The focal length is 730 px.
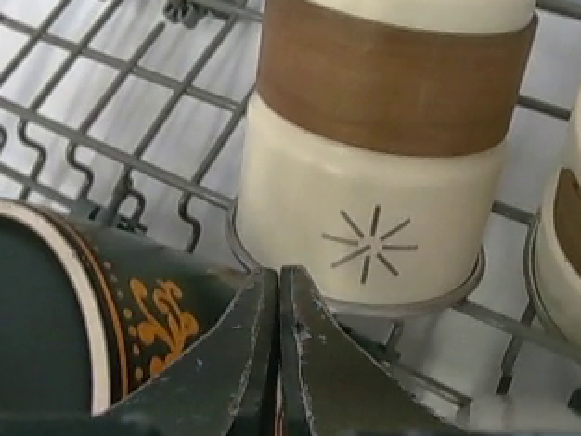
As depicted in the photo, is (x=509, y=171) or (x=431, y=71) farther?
(x=509, y=171)

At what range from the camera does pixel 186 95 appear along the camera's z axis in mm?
317

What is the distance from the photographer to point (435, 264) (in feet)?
0.609

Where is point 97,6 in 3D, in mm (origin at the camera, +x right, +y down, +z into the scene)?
(-95, -104, 352)

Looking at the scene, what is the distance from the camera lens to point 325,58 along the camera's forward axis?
16.5 cm

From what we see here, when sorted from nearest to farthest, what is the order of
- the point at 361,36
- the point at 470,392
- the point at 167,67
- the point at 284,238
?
the point at 361,36 → the point at 284,238 → the point at 470,392 → the point at 167,67

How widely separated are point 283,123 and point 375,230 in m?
0.035

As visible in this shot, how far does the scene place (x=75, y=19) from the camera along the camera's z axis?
0.356 meters

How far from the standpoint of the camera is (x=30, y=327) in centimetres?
16.0

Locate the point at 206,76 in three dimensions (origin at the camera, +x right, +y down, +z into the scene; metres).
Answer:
(-0.036, -0.062, 0.314)

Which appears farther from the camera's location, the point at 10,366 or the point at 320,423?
the point at 10,366

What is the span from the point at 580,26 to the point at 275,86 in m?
0.150

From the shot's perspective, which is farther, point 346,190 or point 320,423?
point 346,190

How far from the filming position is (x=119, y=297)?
0.156 m

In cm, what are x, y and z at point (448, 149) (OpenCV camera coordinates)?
(3.7, -1.6, 17.2)

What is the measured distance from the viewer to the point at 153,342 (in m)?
0.158

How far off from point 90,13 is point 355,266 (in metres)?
0.233

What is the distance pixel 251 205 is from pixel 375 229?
37 millimetres

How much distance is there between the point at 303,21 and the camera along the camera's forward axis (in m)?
0.167

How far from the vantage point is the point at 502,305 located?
0.246 metres

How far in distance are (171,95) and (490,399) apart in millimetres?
183

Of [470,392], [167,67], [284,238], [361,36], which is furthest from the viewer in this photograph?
[167,67]

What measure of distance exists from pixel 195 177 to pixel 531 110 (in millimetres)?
128
